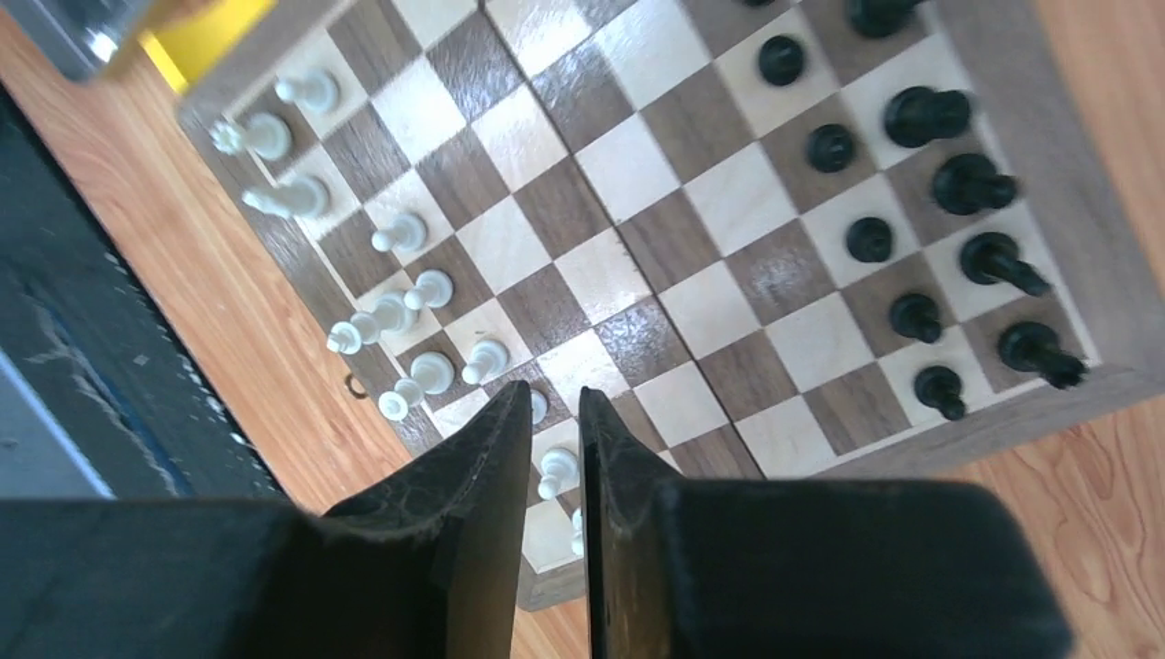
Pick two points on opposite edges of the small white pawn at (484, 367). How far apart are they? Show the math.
True size ≈ 1.9 cm
Edge pixels: (477, 383), (497, 342)
Size in pixels = √((497 - 477)² + (383 - 342)²) = 46 px
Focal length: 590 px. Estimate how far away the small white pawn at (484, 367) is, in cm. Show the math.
Distance from the camera = focal length × true size / size in pixels = 590 × 1.9 / 46 = 24.4 cm
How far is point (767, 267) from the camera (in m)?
0.216
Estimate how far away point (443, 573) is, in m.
0.060
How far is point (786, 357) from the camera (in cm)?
22.4
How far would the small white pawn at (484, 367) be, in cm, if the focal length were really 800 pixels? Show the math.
Distance from the camera = focal length × true size / size in pixels = 800 × 1.9 / 46 = 33.0 cm
